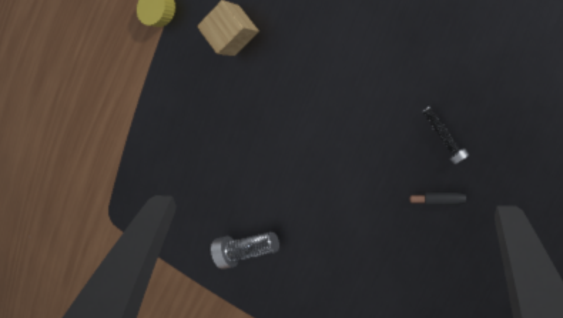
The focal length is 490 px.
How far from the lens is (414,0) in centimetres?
31.0

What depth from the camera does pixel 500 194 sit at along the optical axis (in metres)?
0.31

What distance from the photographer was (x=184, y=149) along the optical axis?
39.6cm

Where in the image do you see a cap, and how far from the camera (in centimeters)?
(156, 7), 37.3 centimeters

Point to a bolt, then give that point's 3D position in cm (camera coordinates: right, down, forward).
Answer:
[240,248], at (-3.2, 6.8, 36.7)

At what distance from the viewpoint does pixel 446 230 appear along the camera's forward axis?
1.064ft

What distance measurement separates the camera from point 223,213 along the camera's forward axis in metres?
0.39

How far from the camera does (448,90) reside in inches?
12.20

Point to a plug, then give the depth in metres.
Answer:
(441,198), 0.314 metres

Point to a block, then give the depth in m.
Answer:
(227,29), 0.336 m

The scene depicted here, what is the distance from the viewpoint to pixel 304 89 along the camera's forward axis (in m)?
0.35
